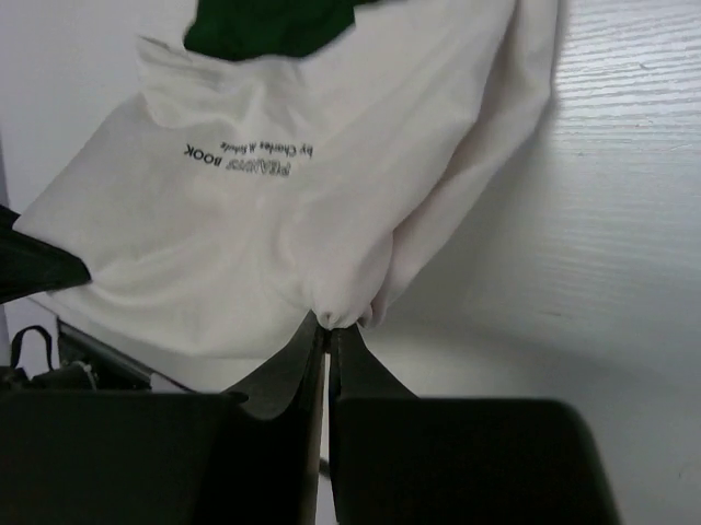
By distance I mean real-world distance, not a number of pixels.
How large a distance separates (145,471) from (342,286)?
0.12 metres

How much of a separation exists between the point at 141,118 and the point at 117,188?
62 mm

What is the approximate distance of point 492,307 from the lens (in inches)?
9.41

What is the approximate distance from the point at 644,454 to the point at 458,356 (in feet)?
0.33

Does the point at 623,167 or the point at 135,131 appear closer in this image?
the point at 623,167

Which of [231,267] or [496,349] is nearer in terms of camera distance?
[231,267]

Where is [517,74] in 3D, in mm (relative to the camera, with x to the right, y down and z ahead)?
(79, -92, 202)

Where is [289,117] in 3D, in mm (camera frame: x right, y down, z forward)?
(-35, -86, 243)

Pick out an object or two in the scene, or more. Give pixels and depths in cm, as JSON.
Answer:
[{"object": "small dark words", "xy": [250, 161], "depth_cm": 23.6}]

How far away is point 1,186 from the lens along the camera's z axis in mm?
650

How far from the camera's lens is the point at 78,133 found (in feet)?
1.57

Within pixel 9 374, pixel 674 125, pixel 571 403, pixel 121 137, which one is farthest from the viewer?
pixel 9 374

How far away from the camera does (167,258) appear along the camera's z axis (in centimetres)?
22.0

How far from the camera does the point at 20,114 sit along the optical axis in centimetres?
56.2

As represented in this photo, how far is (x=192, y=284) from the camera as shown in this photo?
0.21 meters

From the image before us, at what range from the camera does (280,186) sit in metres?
0.22

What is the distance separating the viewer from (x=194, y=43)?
1.033 feet

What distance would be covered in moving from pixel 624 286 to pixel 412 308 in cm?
11.5
